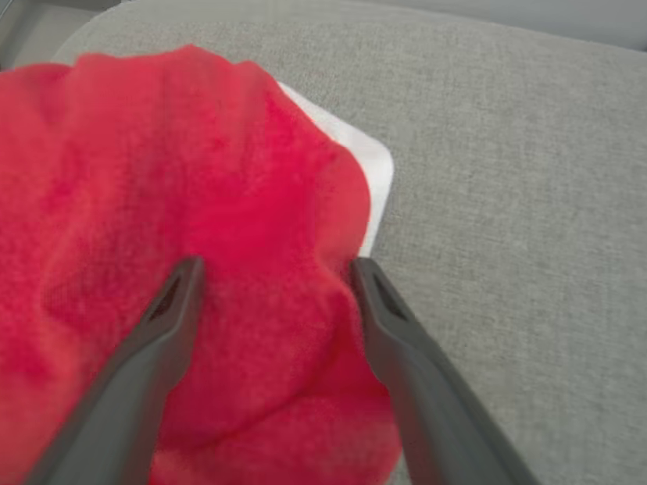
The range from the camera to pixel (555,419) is 13.1 cm.
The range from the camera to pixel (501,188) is 16.0 cm.
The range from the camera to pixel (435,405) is 6.9 cm.
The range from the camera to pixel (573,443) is 12.8 cm.
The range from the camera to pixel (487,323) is 14.2 cm.
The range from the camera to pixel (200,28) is 20.5 cm.
